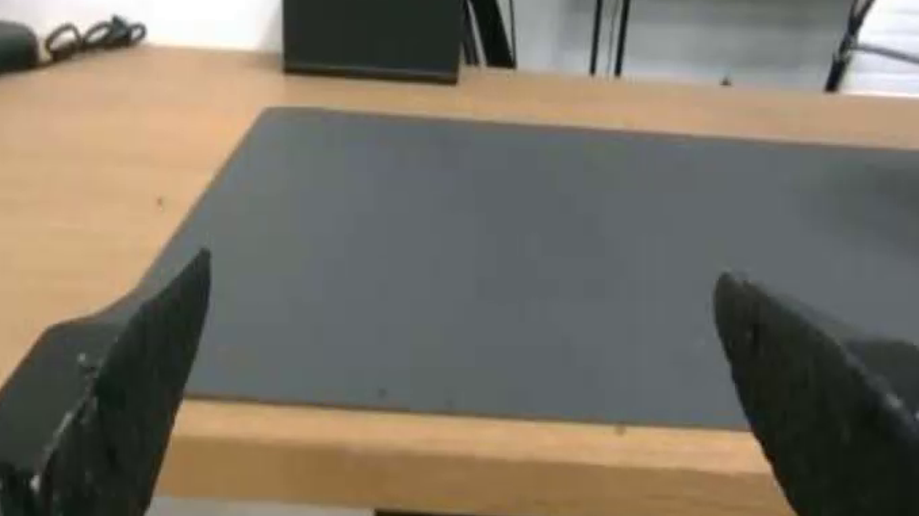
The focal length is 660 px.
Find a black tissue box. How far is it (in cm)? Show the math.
Pixel: (357, 18)
Endpoints: (284, 12), (462, 24)
Size in the image = sqrt((462 - 284)^2 + (24 - 12)^2) = 178 px
Actual size ≈ 19.9 cm
Distance = focal length * actual size / size in the image = 660 * 19.9 / 178 = 73.8 cm
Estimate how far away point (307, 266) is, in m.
0.367
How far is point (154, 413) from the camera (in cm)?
10.8
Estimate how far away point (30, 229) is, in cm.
39.3
